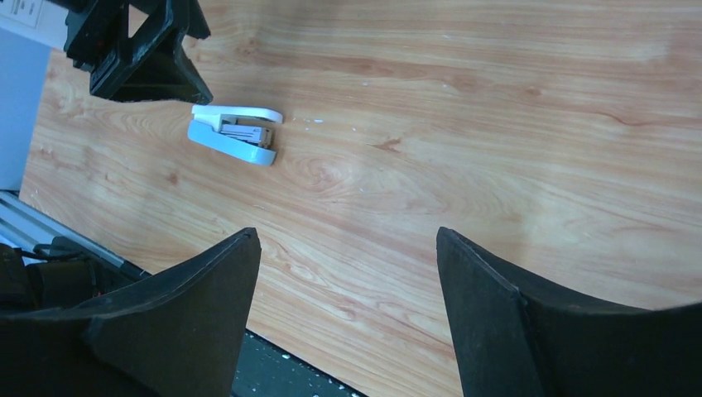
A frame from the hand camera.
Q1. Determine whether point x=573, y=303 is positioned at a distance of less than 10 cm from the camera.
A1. yep

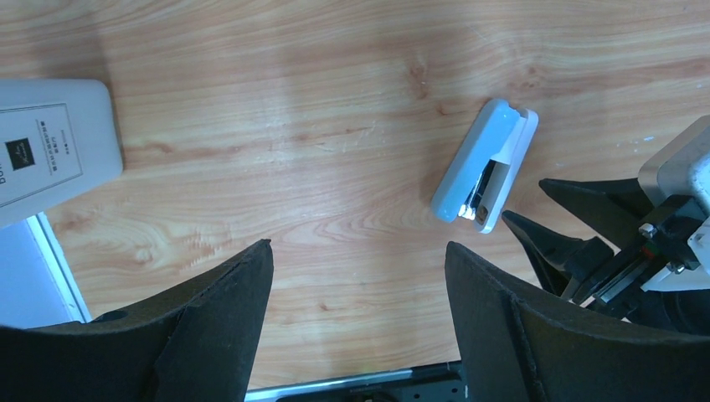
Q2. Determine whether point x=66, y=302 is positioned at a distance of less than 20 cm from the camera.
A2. nope

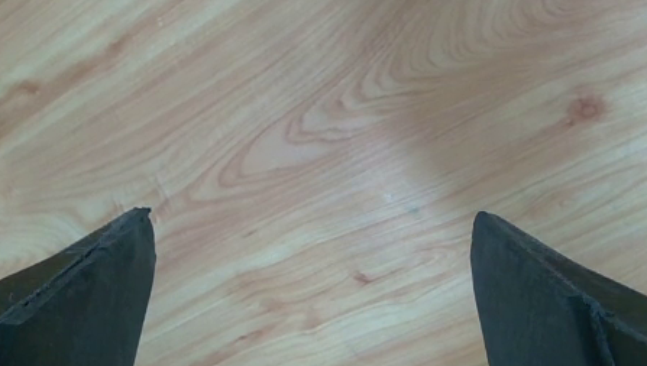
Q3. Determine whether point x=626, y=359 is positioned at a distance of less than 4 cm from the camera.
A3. nope

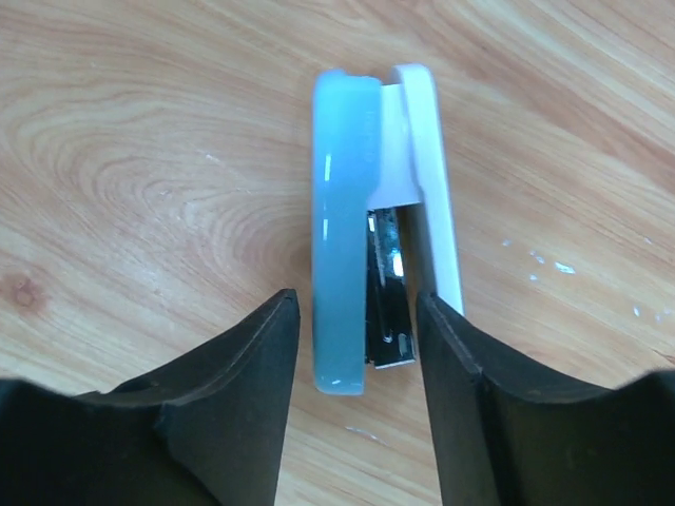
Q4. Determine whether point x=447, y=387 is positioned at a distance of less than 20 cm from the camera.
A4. yep

